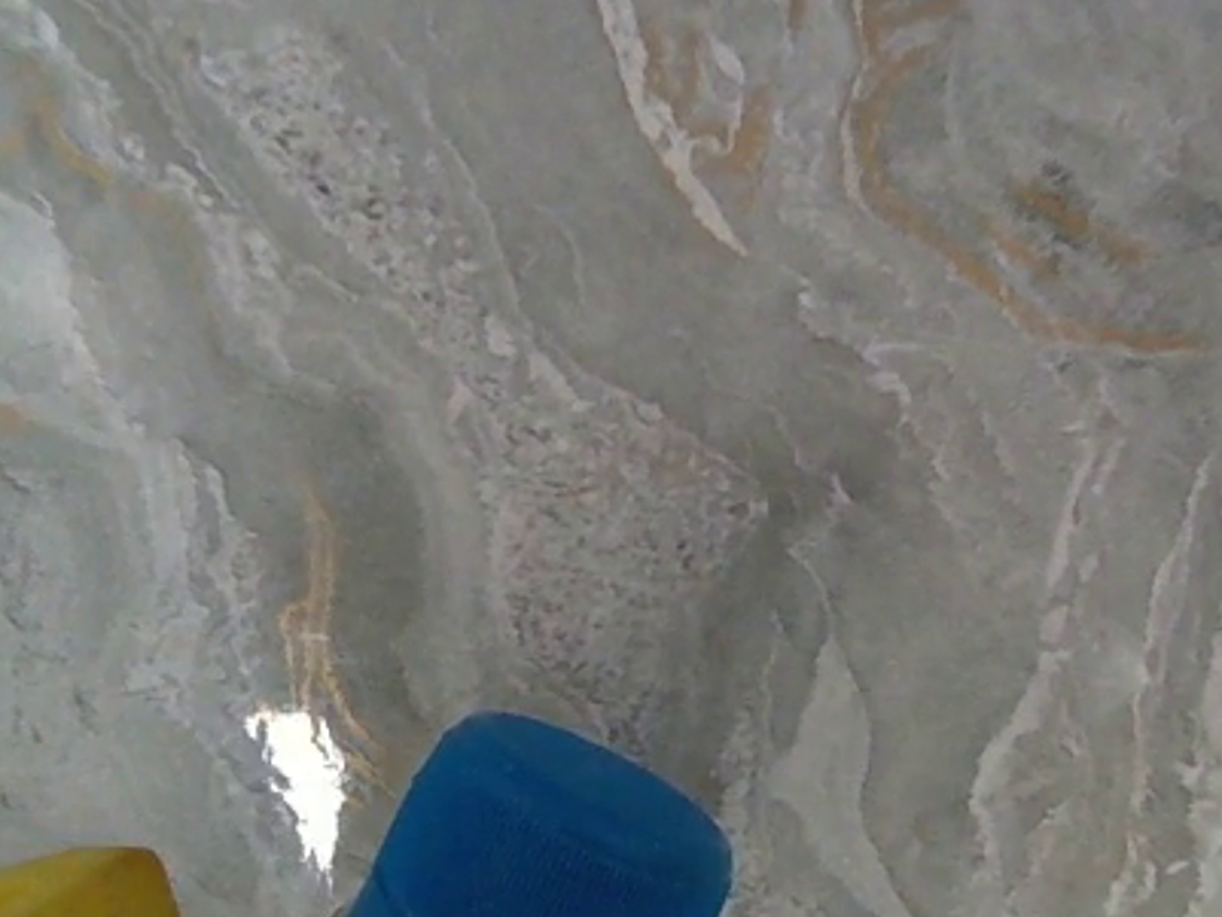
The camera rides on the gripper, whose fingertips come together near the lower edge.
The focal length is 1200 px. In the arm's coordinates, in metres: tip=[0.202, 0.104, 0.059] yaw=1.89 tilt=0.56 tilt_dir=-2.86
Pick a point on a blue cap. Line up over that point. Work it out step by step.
Blue cap: at (540, 903)
Where the gripper would land: (760, 811)
Error right in the image ≈ -0.019 m
Error up in the image ≈ 0.000 m
Image right, in the arm's axes = (cos(yaw), sin(yaw)) = (cos(1.89), sin(1.89)) = (-0.314, 0.949)
Image up, in the arm's axes = (-sin(yaw), cos(yaw)) = (-0.949, -0.314)
Move = error right × image right + error up × image up = -0.019 × (-0.314, 0.949) + 0.000 × (-0.949, -0.314) = (0.006, -0.018) m
Target = tip + move = (0.202, 0.104) + (0.006, -0.018) = (0.208, 0.086) m
Distance to move = √(0.006² + (-0.018)²) = 0.019 m
Already lined up (within 0.02 m)? 0.019 < 0.02, so yes
